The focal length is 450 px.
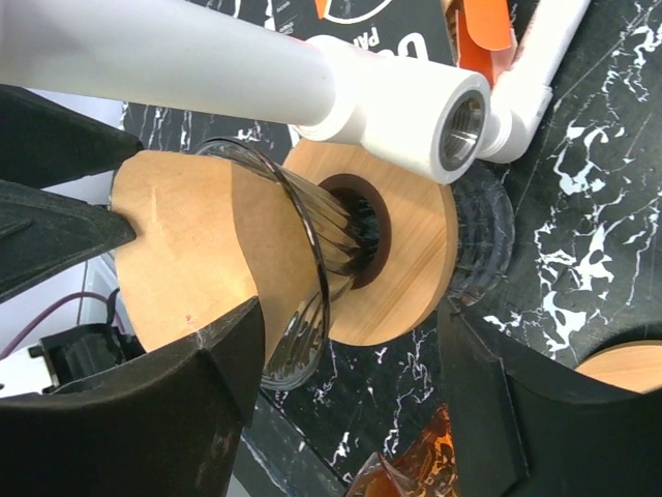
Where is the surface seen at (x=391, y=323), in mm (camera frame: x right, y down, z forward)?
(30, 37, 220)

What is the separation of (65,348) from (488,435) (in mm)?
486

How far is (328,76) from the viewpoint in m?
0.137

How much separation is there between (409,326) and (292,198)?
0.089m

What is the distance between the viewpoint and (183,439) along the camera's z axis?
0.083 meters

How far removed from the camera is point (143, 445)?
2.72 inches

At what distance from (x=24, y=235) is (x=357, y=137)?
5.36 inches

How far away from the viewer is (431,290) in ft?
0.667

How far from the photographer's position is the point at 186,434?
0.085 meters

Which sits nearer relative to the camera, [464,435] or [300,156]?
[464,435]

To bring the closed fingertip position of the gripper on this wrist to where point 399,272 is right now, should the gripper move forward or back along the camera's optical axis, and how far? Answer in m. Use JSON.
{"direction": "forward", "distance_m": 0.065}

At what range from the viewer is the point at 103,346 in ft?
1.574

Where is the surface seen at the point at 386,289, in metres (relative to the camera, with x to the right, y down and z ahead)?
(0.028, 0.020, 0.220)

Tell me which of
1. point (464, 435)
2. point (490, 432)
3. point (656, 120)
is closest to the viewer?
point (490, 432)

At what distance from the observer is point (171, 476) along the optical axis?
3.09 inches

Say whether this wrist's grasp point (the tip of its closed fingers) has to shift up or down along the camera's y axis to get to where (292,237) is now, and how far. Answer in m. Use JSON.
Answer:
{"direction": "up", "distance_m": 0.023}

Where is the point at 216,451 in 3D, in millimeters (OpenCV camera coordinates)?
(-25, 44, 100)

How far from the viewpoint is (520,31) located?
0.258 metres

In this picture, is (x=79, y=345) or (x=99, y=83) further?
(x=79, y=345)

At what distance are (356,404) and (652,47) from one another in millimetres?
327

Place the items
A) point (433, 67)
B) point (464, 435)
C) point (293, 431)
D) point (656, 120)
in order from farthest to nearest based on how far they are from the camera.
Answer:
point (293, 431) > point (656, 120) > point (433, 67) > point (464, 435)

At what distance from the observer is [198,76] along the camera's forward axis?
0.108 metres

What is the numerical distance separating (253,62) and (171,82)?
0.076ft

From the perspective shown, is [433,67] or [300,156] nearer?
[433,67]

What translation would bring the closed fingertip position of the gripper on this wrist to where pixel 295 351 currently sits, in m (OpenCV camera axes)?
(-0.020, 0.020, 0.025)

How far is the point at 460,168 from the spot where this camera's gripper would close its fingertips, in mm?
63

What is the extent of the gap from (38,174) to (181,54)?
0.666 feet
